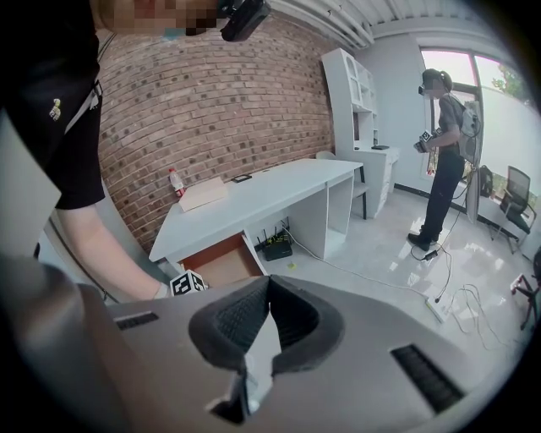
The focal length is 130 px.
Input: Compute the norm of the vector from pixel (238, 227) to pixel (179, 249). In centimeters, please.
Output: Somewhere around 22.8 centimeters.
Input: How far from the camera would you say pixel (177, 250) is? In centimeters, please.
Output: Roughly 34.6 centimeters from the viewpoint.
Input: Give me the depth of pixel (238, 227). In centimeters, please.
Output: Estimated at 49.6 centimeters.
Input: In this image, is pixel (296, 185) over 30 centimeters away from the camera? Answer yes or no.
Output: yes
